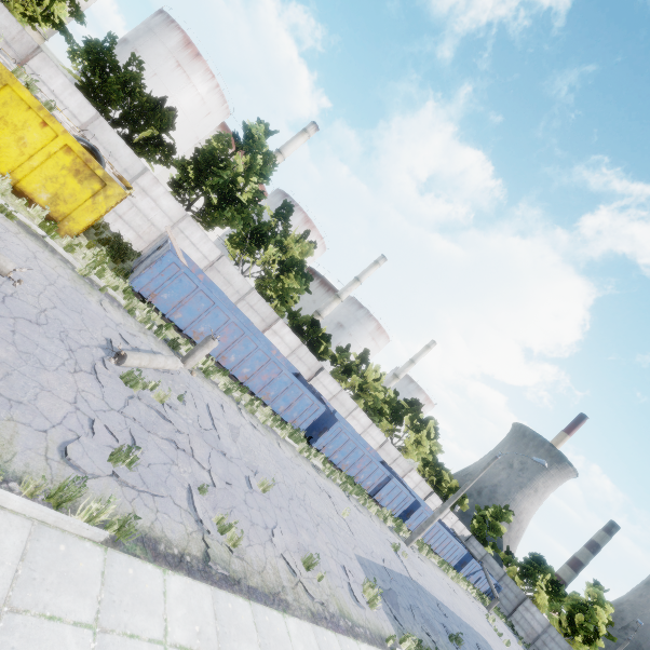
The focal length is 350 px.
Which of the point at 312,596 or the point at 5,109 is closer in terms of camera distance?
the point at 312,596

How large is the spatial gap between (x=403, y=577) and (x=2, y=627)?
1748cm

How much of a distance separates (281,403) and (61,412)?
13056 millimetres

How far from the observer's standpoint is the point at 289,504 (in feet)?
36.7

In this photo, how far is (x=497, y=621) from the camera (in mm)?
33822

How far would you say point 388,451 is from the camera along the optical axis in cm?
3415

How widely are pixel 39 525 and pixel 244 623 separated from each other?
3667mm

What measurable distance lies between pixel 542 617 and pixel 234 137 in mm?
56794

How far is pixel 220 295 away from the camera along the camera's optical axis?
757 inches

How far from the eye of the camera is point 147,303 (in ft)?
45.2

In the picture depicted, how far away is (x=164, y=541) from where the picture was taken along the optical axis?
18.2ft

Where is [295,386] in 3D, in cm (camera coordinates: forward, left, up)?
(1828, 159, -323)

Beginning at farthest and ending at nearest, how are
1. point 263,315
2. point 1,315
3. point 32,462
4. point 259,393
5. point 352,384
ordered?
point 352,384 → point 263,315 → point 259,393 → point 1,315 → point 32,462

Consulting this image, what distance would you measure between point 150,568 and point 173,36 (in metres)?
52.5

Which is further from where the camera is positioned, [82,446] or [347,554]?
[347,554]

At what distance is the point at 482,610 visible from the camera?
3036 cm

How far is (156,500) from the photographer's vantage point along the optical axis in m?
6.08

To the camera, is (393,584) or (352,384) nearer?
(393,584)

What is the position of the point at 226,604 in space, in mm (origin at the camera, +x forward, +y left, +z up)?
(5673, 1635, -4601)

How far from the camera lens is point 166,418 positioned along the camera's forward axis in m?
8.34

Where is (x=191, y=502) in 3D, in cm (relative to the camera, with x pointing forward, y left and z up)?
(690, 269, -357)

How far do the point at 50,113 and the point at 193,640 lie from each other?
546 inches

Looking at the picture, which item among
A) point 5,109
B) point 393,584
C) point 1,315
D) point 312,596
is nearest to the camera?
point 1,315
